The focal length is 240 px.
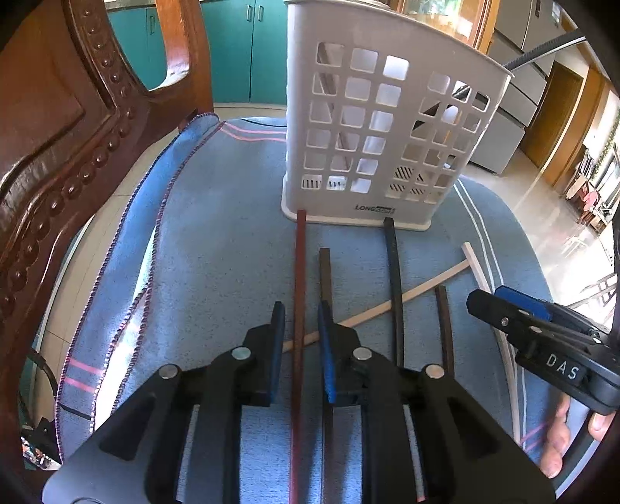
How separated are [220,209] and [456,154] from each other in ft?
0.813

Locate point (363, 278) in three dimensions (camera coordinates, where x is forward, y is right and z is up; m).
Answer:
(0.223, 0.060, -0.023)

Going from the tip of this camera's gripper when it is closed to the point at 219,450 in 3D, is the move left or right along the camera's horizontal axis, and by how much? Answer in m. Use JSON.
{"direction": "left", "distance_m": 0.020}

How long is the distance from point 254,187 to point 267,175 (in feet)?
0.090

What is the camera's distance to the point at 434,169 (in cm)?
20.1

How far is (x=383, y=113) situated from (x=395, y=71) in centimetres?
3.8

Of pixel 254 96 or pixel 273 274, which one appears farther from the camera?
pixel 254 96

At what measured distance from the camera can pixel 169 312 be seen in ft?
0.573

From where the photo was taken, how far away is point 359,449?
136 mm

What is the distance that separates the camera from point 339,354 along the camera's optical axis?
8.5 centimetres

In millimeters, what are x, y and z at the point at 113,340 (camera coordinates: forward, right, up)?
(146, -157, -73)

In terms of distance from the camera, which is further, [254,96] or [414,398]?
[254,96]

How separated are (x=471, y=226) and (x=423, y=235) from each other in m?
0.101

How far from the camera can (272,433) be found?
14.0 cm

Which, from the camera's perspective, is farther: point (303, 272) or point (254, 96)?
point (254, 96)

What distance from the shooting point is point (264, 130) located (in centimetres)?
33.3

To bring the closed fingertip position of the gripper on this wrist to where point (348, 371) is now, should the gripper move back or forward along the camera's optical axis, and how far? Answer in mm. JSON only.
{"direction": "back", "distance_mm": 53}

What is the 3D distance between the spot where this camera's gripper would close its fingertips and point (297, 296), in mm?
74

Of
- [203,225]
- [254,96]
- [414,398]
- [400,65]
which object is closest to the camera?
[414,398]

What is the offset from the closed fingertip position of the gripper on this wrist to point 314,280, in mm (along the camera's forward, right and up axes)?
(87, 13, 11)

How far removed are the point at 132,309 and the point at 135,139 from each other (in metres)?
0.153

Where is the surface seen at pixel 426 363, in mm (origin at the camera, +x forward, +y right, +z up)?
(179, 113, -98)

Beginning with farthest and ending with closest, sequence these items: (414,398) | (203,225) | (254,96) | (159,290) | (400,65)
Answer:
(254,96) → (203,225) → (159,290) → (400,65) → (414,398)

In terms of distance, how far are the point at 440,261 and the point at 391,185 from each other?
0.105m

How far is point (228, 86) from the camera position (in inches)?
43.31

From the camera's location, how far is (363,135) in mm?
176

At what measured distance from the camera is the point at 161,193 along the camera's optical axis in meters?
0.228
